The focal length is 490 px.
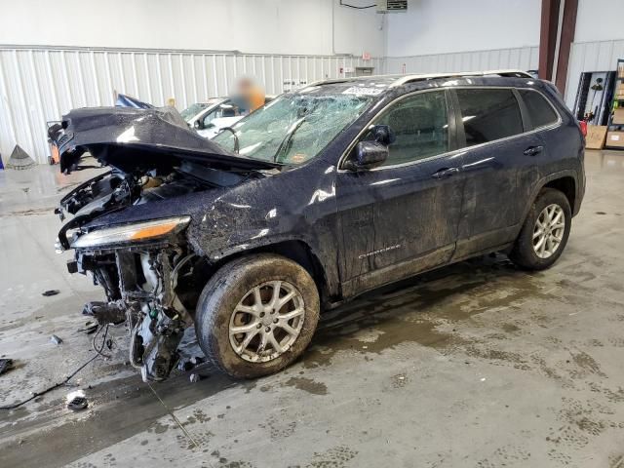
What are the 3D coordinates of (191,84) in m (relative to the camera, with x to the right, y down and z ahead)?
(-3.54, -4.39, 14.52)

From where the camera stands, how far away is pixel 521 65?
15.3 metres

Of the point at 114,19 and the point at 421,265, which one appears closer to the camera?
the point at 421,265

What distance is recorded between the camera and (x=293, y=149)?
10.4 feet

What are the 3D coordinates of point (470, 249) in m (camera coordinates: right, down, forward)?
(1.17, 0.11, 3.65)

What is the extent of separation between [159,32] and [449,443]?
14.2 metres

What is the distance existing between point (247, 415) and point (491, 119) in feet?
8.85

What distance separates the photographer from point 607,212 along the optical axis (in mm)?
6395

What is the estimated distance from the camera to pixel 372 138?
10.1 ft

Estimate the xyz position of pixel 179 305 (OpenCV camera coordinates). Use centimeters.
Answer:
(-70, 38, 263)

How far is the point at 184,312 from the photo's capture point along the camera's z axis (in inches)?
104

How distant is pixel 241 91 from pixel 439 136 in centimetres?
944

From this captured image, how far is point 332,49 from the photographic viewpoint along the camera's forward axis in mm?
17688

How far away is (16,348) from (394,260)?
2586mm

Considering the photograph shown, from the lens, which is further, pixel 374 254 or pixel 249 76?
pixel 249 76

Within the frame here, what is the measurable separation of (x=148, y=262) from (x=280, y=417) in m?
1.07

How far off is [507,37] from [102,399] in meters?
16.3

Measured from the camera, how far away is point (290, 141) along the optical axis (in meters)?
3.27

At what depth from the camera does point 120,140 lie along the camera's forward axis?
244 centimetres

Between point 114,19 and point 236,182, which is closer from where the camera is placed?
point 236,182

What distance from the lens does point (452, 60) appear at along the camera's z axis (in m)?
17.0

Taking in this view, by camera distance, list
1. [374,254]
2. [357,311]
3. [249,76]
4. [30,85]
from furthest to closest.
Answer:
[249,76]
[30,85]
[357,311]
[374,254]

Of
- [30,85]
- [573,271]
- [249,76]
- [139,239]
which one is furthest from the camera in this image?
[249,76]
